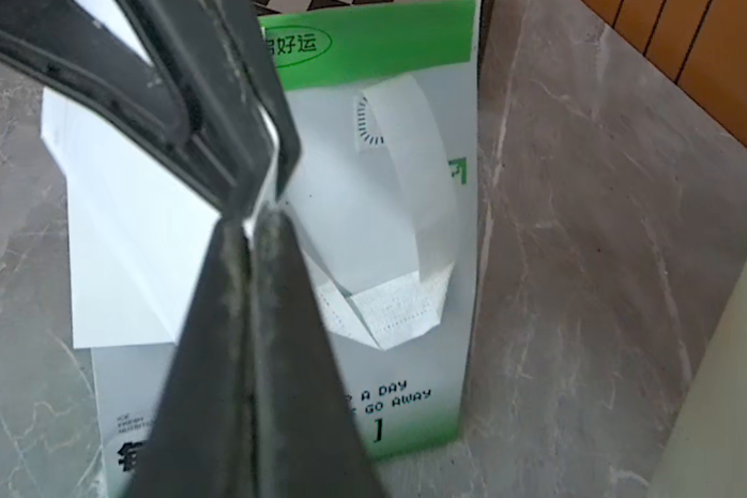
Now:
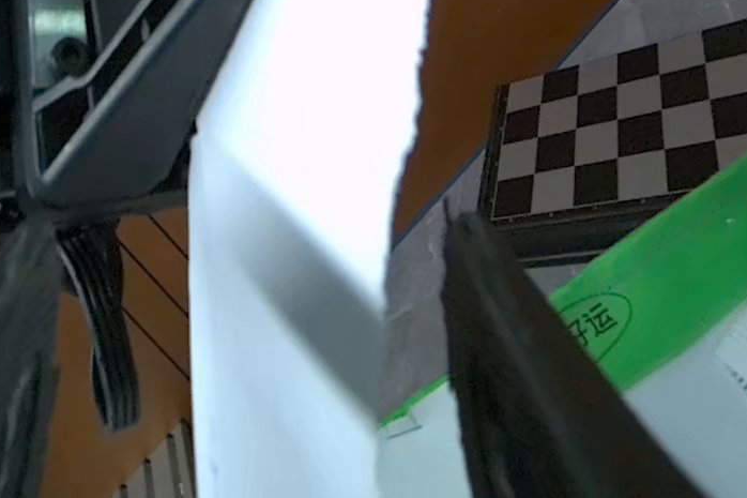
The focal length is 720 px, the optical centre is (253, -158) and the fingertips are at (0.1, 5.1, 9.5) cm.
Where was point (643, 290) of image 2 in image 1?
[342, 39]
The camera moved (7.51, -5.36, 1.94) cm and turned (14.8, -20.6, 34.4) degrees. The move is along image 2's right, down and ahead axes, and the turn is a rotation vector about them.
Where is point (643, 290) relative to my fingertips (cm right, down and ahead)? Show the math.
Match in image 1: (342, 39)
Lens distortion: small, but non-square pixels can throw off triangulation
Depth: about 24.0 cm
Right of the camera: about 13.1 cm
Down from the camera: about 14.0 cm
From the fingertips = (right, down, depth) - fingertips = (13.1, 14.0, 24.0) - (0.1, 5.1, 9.5) = (13.0, 8.9, 14.5) cm
Between the fingers? no
